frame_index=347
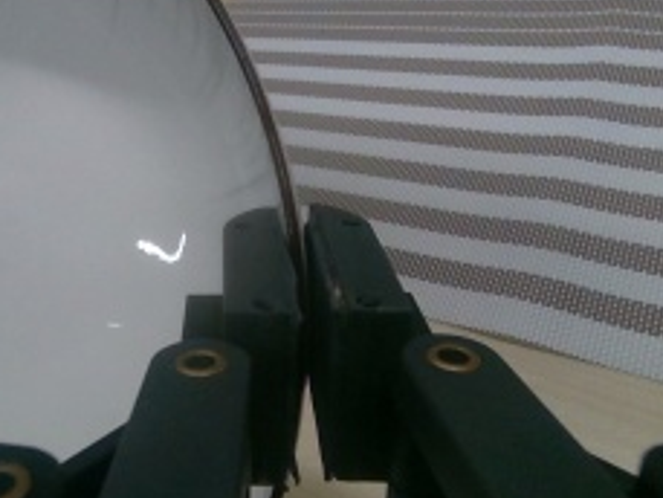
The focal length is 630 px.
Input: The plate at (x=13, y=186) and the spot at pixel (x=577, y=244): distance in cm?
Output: 19.2
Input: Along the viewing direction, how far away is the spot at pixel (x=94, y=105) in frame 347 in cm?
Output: 14.3
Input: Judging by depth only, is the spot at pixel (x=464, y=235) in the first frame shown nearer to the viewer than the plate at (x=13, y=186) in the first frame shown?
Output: nope
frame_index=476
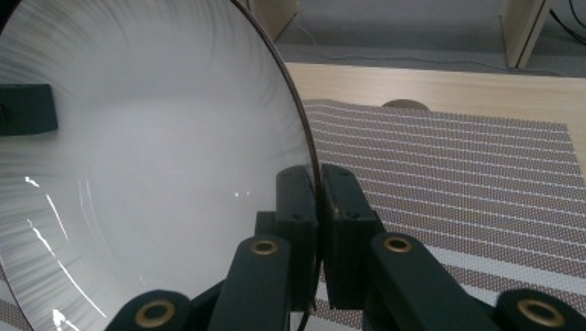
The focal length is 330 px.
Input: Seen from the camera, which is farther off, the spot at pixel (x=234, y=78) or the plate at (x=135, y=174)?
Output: plate at (x=135, y=174)
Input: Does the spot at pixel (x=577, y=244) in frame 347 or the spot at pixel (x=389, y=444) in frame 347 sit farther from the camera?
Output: spot at pixel (x=577, y=244) in frame 347
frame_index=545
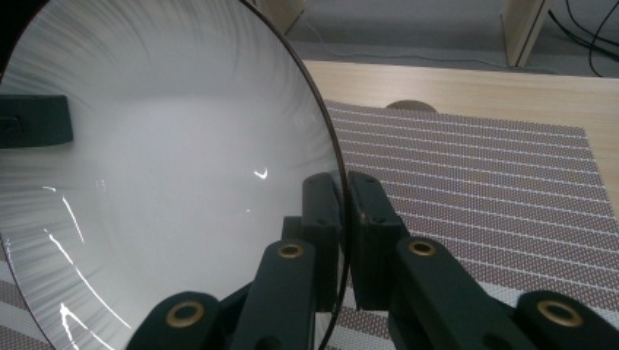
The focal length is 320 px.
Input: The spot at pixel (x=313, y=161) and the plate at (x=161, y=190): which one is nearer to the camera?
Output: spot at pixel (x=313, y=161)
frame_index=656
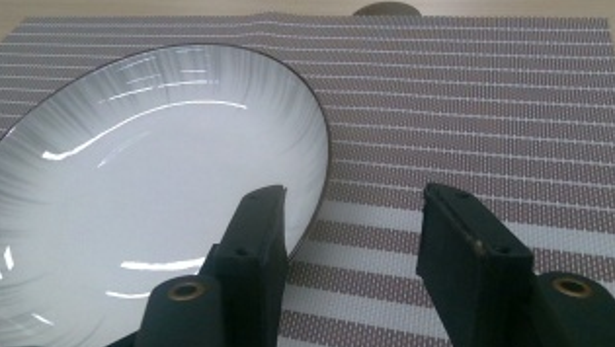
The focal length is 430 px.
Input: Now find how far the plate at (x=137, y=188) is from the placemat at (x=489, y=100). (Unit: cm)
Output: 20.0
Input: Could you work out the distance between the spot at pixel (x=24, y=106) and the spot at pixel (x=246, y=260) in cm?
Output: 30.3
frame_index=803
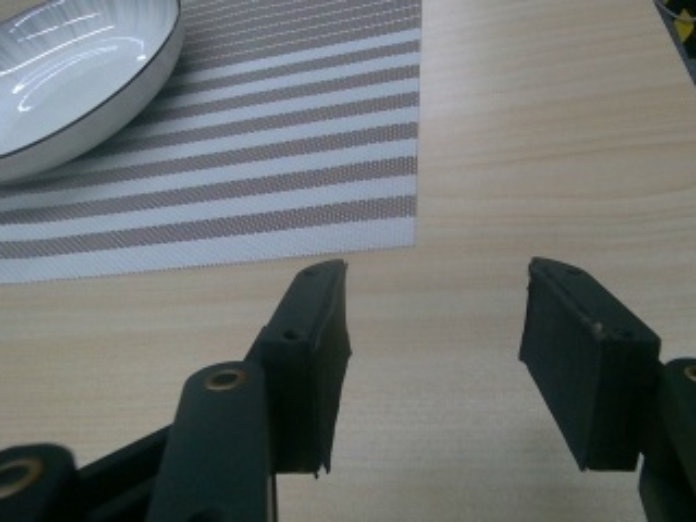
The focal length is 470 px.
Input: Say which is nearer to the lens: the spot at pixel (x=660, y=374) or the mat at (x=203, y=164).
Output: spot at pixel (x=660, y=374)
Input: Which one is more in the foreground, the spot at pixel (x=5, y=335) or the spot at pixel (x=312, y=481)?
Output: spot at pixel (x=312, y=481)
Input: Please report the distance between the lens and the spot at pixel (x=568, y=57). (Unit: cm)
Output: 21.5
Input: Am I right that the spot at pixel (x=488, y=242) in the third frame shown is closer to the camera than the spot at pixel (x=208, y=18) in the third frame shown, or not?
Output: nope
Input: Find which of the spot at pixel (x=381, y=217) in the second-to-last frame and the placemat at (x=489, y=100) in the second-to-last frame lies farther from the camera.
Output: placemat at (x=489, y=100) in the second-to-last frame
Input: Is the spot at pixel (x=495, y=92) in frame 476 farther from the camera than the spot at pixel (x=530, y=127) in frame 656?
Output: yep
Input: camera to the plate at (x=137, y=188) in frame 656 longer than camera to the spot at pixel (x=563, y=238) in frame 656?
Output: yep
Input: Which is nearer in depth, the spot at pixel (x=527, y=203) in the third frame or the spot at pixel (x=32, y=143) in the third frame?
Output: spot at pixel (x=32, y=143) in the third frame
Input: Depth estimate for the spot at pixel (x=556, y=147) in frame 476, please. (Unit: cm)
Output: 28.3
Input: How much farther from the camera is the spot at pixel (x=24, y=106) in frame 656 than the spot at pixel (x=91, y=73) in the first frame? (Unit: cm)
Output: 16.4
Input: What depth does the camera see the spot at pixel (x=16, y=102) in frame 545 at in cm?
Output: 14.2
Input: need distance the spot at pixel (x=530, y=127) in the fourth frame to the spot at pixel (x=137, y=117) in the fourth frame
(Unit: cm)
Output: 22.0
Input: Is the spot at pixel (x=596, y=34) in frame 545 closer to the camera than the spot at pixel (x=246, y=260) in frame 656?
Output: nope
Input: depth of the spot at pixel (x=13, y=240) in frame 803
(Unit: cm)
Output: 26.0
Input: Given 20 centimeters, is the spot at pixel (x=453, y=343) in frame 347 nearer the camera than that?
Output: yep
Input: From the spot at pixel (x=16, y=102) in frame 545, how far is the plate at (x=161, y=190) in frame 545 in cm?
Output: 7.2
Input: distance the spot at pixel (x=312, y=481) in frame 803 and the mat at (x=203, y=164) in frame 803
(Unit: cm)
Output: 16.9
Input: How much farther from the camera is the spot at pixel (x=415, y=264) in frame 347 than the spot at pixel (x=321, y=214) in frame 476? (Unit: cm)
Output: 15.8
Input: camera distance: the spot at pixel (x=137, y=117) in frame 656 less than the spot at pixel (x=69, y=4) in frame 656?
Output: yep
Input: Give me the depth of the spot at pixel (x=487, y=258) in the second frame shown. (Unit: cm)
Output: 22.3
